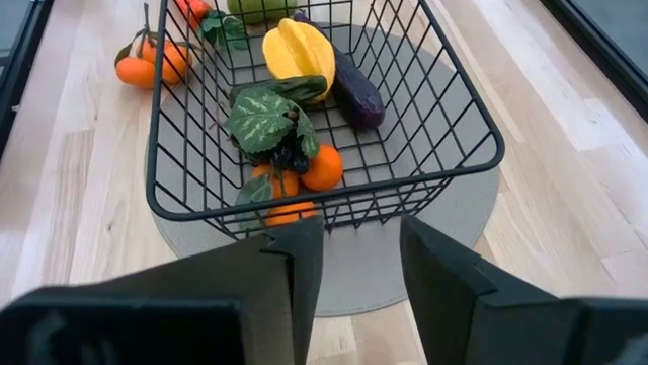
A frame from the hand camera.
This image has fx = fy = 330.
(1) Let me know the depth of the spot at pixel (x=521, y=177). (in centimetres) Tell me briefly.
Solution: Along the camera's viewing axis, the spot at pixel (x=521, y=177) is 33.3 centimetres out.
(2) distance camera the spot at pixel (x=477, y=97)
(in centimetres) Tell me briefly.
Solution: The spot at pixel (x=477, y=97) lies at roughly 20.5 centimetres from the camera.
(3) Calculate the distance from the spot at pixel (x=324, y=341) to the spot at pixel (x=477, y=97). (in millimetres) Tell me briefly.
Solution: Going straight from the spot at pixel (x=324, y=341) to the spot at pixel (x=477, y=97) covers 201 millimetres.
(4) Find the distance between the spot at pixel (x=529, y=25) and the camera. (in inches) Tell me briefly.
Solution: The spot at pixel (x=529, y=25) appears at a camera distance of 18.0 inches.
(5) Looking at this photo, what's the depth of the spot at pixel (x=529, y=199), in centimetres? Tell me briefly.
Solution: The spot at pixel (x=529, y=199) lies at roughly 32.0 centimetres from the camera.
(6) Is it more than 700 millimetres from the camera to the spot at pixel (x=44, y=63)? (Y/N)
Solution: N
